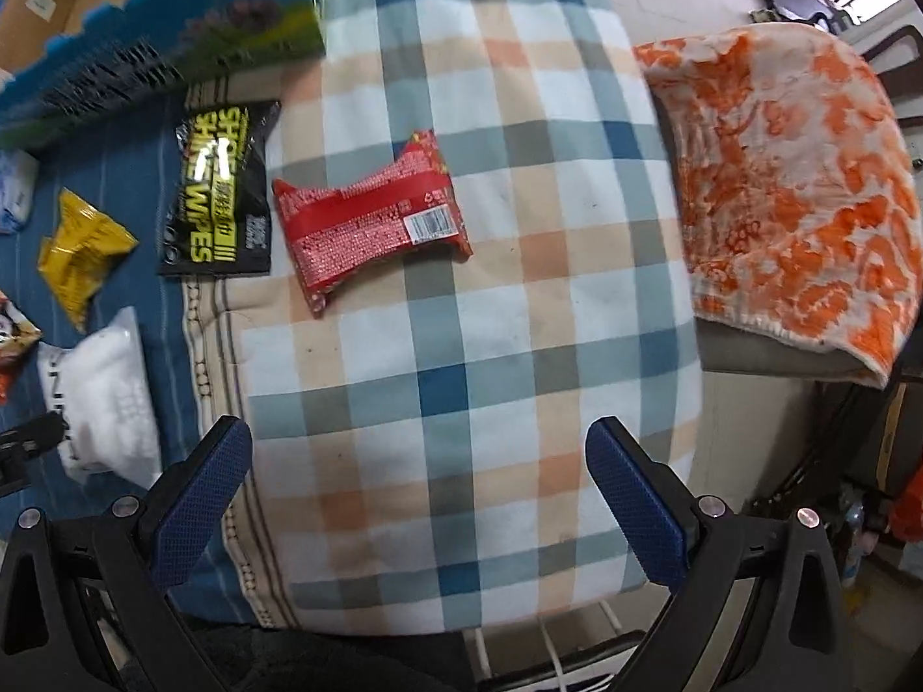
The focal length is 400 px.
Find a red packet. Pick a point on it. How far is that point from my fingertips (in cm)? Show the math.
Where the fingertips would meet: at (421, 415), depth ≈ 12.9 cm
Red packet: at (370, 214), depth ≈ 21.9 cm
Ahead = object depth - fingertip depth = 21.9 - 12.9 = 9.0 cm
Right of the fingertips ≈ -2.8 cm
Down from the fingertips ≈ -8.7 cm
Straight-line distance = √(ahead² + right² + down²) = √(9.0² + (-2.8)² + (-8.7)²) = 12.8 cm
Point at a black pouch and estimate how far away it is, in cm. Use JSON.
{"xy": [224, 191], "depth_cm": 22.5}
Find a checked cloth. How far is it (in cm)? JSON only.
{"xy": [486, 351], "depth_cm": 24.4}
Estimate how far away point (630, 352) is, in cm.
24.0
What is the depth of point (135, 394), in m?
0.209
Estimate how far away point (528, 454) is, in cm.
24.4
